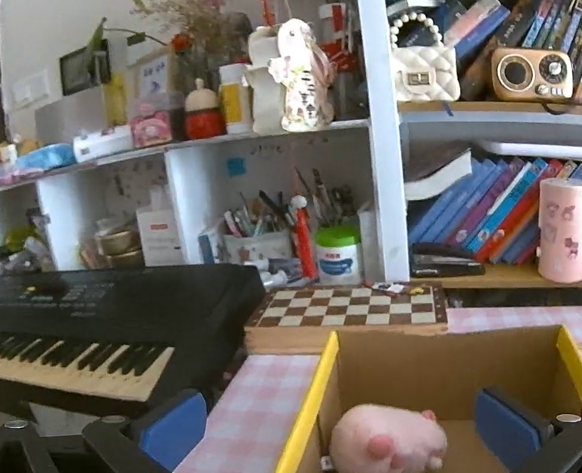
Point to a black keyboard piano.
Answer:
(59, 333)

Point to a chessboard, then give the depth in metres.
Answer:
[349,309], 0.624 metres

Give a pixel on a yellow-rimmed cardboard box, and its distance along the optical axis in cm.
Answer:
[577,369], 30.7 cm

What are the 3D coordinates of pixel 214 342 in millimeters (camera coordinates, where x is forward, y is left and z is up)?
(621, 112, -149)

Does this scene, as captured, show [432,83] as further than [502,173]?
No

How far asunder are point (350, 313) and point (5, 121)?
4.175 feet

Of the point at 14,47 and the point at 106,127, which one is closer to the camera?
the point at 106,127

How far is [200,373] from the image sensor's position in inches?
22.24

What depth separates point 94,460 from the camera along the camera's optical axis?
8.0cm

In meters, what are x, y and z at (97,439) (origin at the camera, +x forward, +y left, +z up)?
(0.083, 0.043, -0.042)

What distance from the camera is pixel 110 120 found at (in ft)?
3.321

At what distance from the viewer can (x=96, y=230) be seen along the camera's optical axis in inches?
43.71

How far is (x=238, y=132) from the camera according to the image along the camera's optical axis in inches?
29.62

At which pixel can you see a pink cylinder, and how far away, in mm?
[563,231], 599 mm

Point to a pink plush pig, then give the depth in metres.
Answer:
(388, 447), 0.322 metres

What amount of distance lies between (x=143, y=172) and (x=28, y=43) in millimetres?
613

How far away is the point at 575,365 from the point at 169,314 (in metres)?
0.588

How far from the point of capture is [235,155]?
40.30 inches

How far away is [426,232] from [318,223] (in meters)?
0.226

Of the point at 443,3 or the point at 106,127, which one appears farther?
the point at 106,127

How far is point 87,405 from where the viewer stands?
1.836ft

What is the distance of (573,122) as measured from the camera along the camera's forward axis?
2.149 feet
